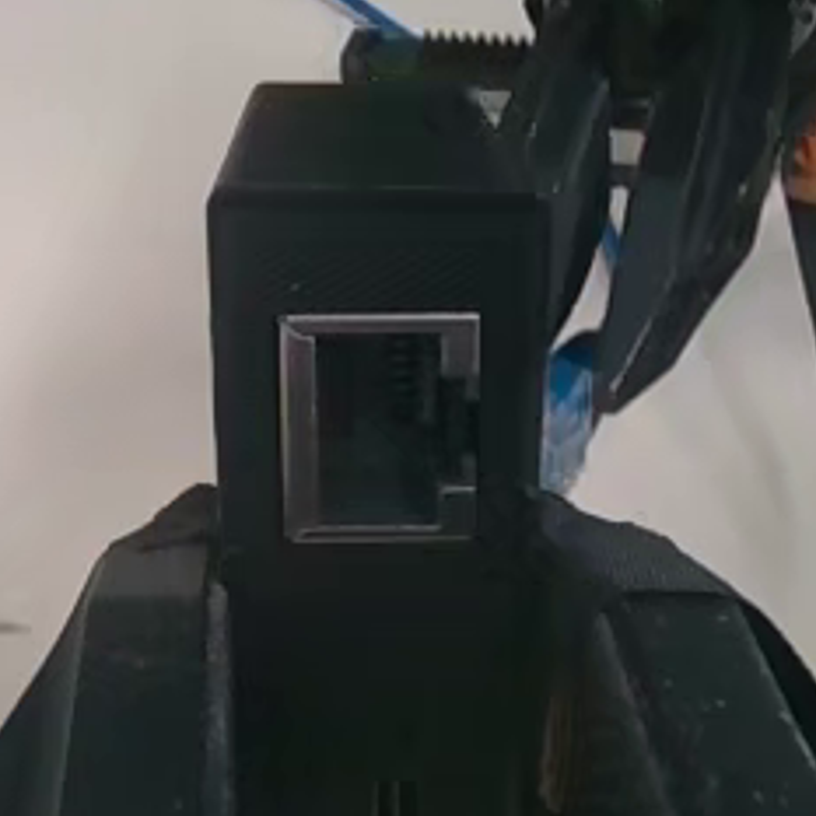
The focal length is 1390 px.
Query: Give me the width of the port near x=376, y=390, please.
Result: Approximately 0.012 m.
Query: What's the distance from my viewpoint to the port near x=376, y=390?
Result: Approximately 0.086 m.
